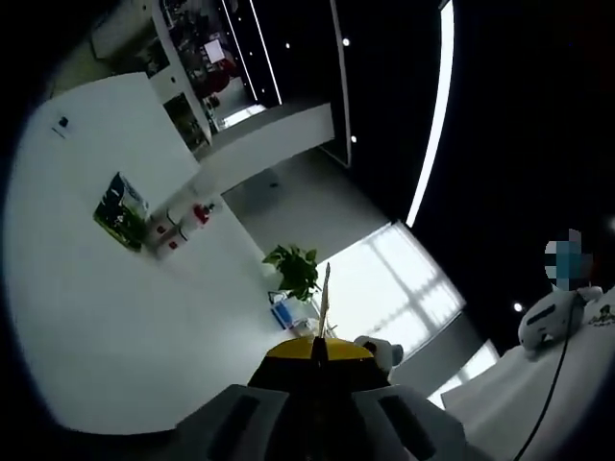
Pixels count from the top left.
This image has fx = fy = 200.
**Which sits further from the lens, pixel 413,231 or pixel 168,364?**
pixel 413,231

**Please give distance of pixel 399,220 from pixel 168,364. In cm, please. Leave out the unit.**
313.1

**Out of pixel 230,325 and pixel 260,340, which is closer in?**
pixel 230,325

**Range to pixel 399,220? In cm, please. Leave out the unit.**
290.7

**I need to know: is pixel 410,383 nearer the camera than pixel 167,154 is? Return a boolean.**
False

